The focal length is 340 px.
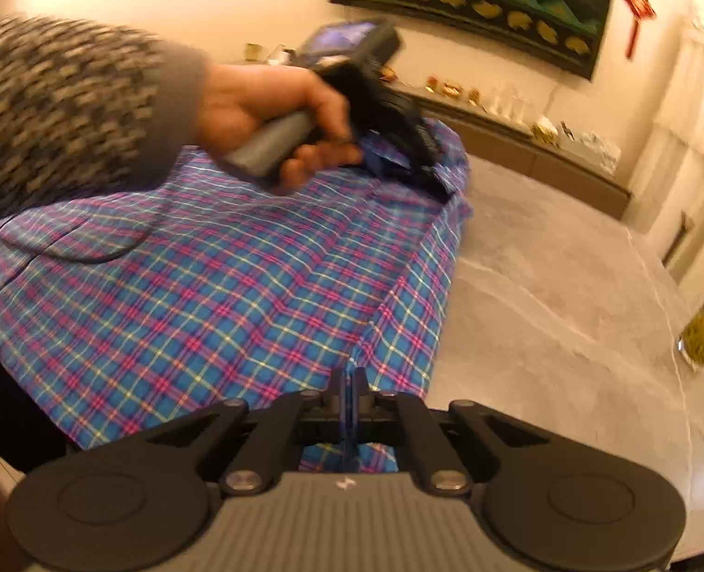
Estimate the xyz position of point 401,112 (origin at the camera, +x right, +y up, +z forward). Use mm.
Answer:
(42, 145, 262)

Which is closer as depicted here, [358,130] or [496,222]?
[358,130]

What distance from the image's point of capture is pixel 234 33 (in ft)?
5.307

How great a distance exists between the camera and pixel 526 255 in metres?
0.354

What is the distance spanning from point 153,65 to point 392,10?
1.791 meters

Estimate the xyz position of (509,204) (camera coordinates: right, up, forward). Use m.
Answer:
(0.223, 0.117, 0.446)

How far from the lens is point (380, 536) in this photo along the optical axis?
1.71 inches

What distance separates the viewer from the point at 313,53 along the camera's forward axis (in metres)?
0.250

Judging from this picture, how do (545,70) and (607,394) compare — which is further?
(545,70)

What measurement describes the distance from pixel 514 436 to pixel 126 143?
0.748 ft

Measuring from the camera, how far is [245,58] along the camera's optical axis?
1722 millimetres

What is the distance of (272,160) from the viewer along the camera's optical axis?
9.11 inches

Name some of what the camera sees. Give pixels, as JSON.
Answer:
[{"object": "knitted sleeve", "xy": [67, 114]}]

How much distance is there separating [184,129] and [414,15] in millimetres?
1782

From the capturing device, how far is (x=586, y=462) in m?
0.054

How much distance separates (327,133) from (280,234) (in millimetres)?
88

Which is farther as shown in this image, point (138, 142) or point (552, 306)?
point (552, 306)

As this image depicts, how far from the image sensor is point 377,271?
271 mm
